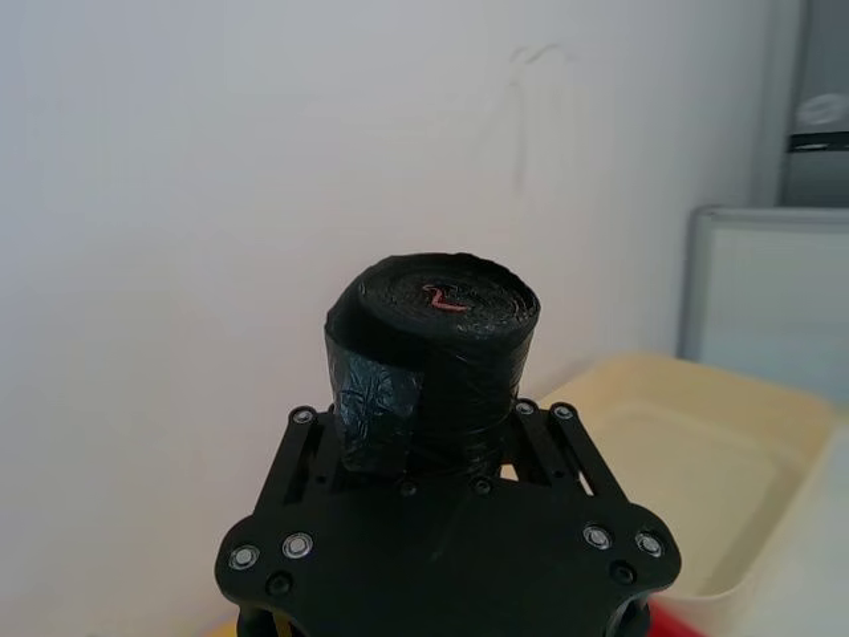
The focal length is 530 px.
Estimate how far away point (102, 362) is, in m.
0.335
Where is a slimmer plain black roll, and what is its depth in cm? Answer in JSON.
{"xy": [441, 394], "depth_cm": 11.0}
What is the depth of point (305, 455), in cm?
13.9
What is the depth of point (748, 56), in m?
0.814
